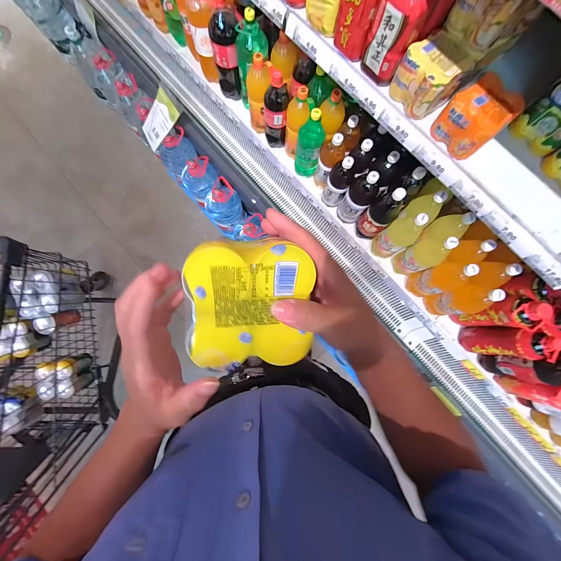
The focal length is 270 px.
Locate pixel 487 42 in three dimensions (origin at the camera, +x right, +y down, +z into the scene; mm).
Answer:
(397, -457, 518)

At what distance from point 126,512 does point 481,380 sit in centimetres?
107.5

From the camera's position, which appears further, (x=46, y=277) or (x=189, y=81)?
(x=189, y=81)

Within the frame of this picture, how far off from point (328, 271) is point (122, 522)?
0.279m

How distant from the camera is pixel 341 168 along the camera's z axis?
2.696ft

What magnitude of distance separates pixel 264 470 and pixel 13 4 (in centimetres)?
242.2

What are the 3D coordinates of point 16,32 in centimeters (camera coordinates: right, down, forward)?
(-141.0, -132.1, 144.1)

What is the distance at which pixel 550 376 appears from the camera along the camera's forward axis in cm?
72.2

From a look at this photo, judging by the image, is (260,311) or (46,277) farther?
(46,277)

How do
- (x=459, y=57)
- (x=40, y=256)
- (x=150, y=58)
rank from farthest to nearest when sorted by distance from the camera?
1. (x=150, y=58)
2. (x=40, y=256)
3. (x=459, y=57)

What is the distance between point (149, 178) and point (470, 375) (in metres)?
1.649

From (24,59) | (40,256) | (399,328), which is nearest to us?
(40,256)

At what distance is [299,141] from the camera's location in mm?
864

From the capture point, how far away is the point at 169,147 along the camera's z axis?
110.9cm

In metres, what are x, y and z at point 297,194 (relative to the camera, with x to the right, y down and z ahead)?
(0.069, -0.342, 1.076)

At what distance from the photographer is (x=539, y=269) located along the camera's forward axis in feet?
1.965

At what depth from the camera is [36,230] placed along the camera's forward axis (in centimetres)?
135.4

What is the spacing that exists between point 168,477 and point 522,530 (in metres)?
0.318

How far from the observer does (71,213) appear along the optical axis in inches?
54.12

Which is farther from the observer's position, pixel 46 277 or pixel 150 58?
pixel 150 58

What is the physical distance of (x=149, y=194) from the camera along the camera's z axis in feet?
4.726

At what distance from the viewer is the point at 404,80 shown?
1.883ft

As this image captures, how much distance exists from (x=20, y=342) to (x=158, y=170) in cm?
96.0
